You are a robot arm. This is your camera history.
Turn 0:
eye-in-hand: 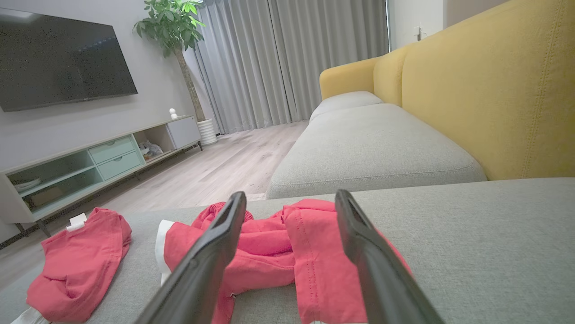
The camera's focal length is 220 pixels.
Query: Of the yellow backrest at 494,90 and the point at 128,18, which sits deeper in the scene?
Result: The point at 128,18
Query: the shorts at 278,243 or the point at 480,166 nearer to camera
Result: The shorts at 278,243
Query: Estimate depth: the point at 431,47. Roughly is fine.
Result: ~88 centimeters
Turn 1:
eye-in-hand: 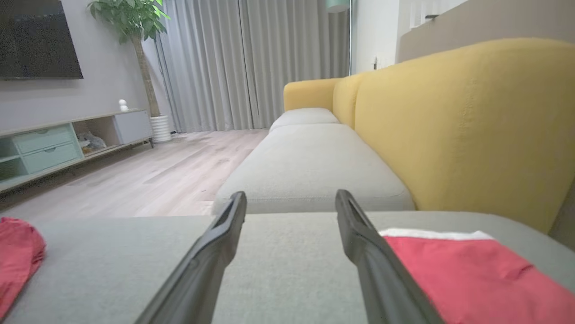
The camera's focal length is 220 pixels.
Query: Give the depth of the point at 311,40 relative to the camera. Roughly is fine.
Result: ~316 centimeters
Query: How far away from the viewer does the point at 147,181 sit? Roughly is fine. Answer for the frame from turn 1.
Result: ~172 centimeters
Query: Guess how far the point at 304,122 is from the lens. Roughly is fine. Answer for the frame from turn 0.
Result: ~342 centimeters
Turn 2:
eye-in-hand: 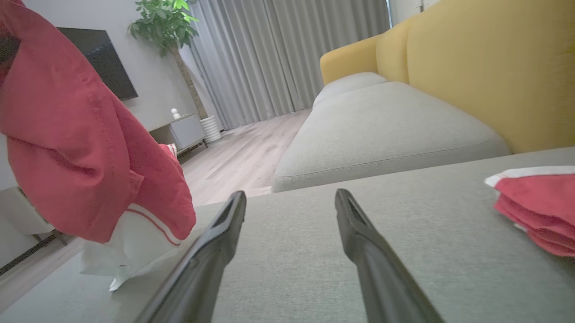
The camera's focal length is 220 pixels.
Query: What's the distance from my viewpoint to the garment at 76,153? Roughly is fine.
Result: ~18 centimeters
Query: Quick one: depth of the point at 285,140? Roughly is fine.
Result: ~218 centimeters
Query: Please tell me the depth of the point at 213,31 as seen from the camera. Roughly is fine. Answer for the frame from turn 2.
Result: ~334 centimeters
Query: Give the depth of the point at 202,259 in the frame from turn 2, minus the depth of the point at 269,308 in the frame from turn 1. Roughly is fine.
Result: -16 centimeters
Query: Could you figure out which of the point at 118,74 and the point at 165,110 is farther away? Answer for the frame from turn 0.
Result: The point at 165,110
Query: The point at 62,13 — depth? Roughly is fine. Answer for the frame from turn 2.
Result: ~189 centimeters
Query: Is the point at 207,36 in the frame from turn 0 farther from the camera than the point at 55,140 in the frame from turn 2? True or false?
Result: True
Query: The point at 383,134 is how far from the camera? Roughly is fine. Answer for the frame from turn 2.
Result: ~56 centimeters
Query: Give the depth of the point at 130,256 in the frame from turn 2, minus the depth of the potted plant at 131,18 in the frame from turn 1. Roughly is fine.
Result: -228 centimeters
